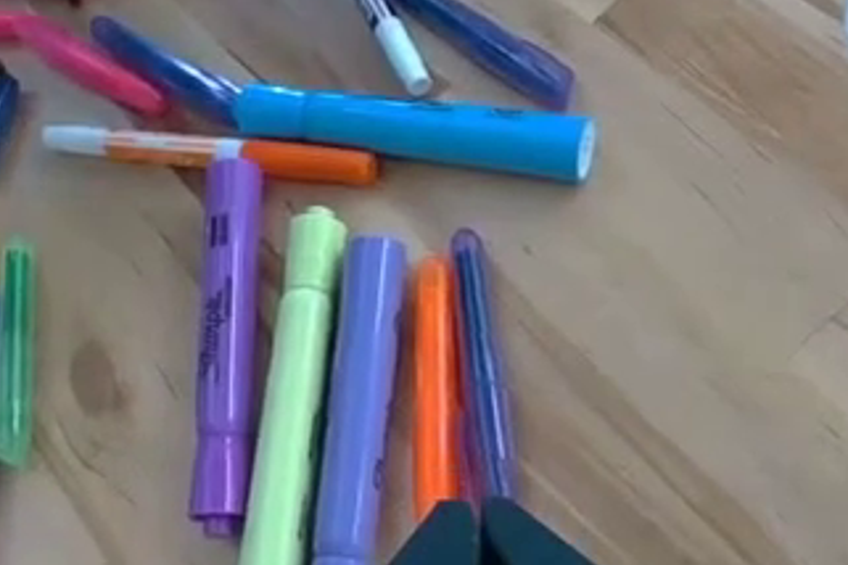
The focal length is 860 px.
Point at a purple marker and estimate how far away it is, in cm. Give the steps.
Location: (236, 175)
Edge pixels: (216, 537), (238, 160)
Span in the image = sqrt((238 - 216)**2 + (537 - 160)**2) = 378 px
Physical span ~ 12.0 cm
Distance = focal length * physical span / span in the image = 860 * 12.0 / 378 = 27.3 cm
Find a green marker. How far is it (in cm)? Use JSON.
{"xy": [289, 436], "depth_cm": 24.1}
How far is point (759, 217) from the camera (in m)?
0.237
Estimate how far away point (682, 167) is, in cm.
24.8
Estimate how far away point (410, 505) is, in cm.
23.9
